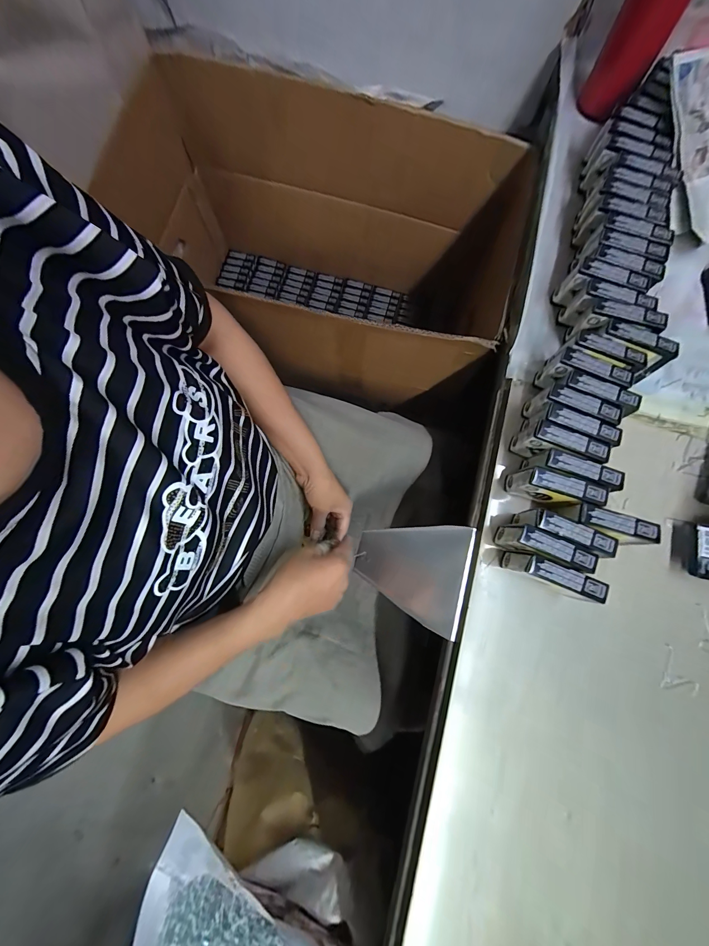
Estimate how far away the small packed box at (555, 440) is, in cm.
34.3
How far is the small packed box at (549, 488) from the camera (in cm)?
33.5
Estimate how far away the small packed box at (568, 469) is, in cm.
33.6
